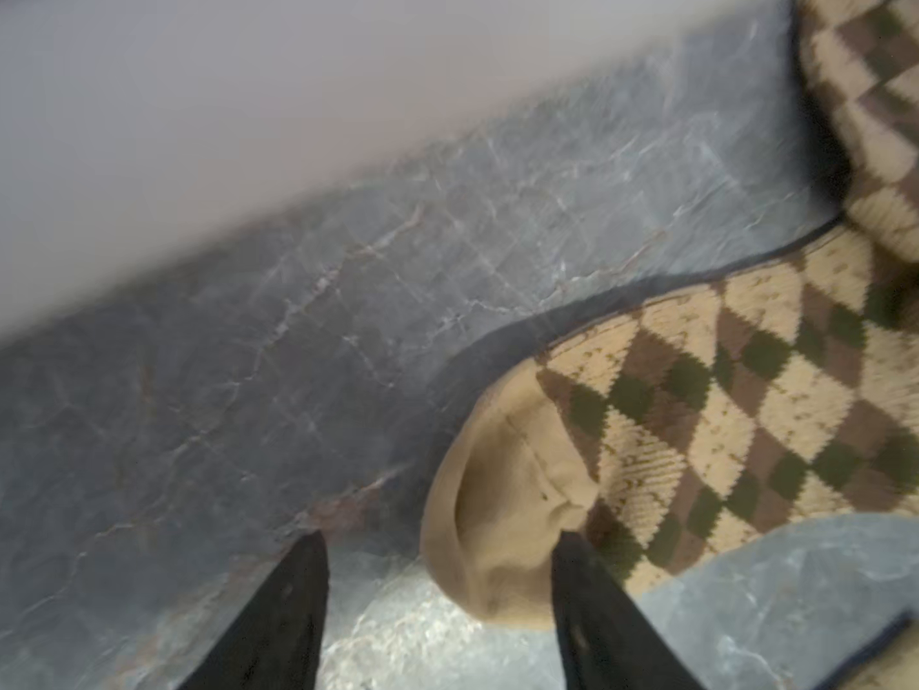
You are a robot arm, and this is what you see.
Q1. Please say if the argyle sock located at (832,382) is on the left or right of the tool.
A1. Right.

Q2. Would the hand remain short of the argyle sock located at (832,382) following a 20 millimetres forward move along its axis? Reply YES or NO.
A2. YES.

